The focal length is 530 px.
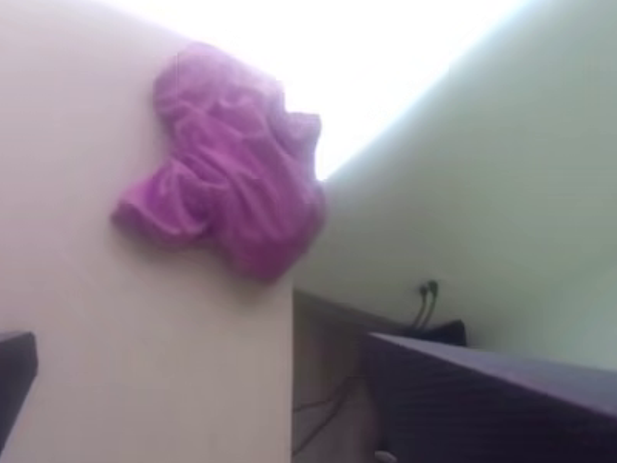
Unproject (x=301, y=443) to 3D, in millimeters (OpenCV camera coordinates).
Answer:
(-2, 596, 1415)

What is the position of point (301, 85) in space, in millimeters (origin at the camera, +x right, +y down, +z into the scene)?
(-8, -262, 936)

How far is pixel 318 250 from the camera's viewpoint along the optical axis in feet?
4.651

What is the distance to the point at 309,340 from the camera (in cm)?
162.3

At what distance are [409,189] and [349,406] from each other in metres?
0.743

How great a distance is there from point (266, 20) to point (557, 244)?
1034 mm

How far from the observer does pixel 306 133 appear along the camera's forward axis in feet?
1.751

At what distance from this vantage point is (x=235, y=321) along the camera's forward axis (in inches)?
17.67

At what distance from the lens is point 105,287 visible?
388mm

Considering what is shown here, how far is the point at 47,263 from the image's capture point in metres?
0.366

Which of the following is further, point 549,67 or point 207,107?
point 549,67

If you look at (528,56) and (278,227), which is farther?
(528,56)

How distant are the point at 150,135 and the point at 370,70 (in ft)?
1.753

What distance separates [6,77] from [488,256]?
1303 millimetres

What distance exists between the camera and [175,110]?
492 millimetres

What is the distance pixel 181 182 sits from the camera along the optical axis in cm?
43.7

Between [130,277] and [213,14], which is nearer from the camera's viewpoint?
[130,277]

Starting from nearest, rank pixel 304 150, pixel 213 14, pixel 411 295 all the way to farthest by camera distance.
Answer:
pixel 304 150
pixel 213 14
pixel 411 295

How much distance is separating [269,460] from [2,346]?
1.186 feet

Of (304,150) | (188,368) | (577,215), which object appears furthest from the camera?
(577,215)

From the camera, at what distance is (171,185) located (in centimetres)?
43.5

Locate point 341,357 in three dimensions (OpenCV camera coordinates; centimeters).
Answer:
(11.4, 40.0, 167.0)

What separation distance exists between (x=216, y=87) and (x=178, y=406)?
1.003ft
